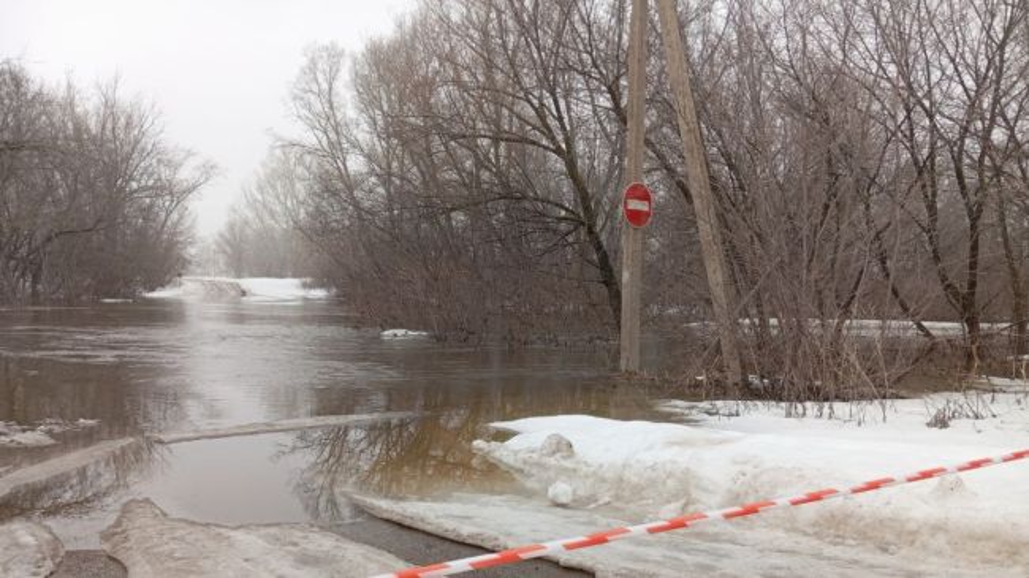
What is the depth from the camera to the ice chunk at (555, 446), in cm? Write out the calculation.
Opposite edges: (540, 447), (574, 447)
Physical size across the view ≈ 29.7 cm
Size in pixels = 574 − 540 = 34 px
Focal length ≈ 850 px
Distance = focal length × physical size / size in pixels = 850 × 29.7 / 34 = 742.5 cm
